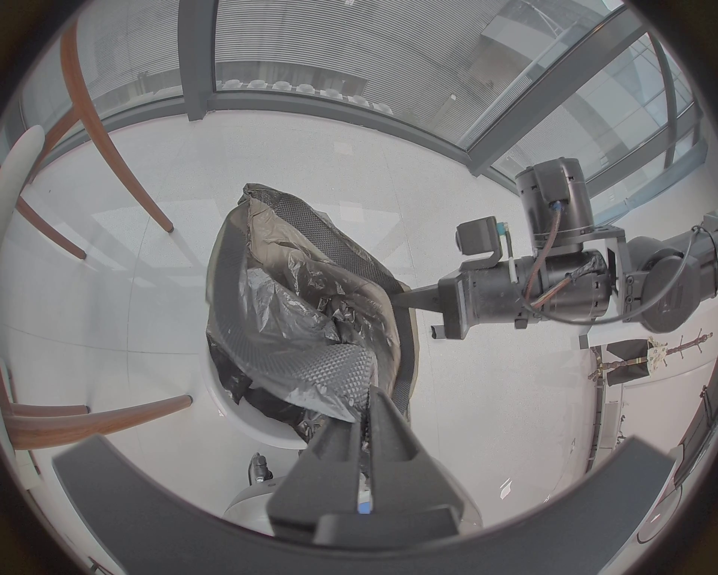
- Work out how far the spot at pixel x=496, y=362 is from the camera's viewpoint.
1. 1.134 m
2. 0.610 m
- 2
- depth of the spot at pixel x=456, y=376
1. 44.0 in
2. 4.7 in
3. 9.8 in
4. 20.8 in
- 4
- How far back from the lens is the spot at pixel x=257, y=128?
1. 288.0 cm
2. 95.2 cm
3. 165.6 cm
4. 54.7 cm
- 4
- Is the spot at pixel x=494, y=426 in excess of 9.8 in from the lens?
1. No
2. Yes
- 2
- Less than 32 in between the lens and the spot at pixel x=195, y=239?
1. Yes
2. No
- 1
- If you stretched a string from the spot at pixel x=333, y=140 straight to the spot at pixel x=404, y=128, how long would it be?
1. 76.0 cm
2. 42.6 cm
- 2
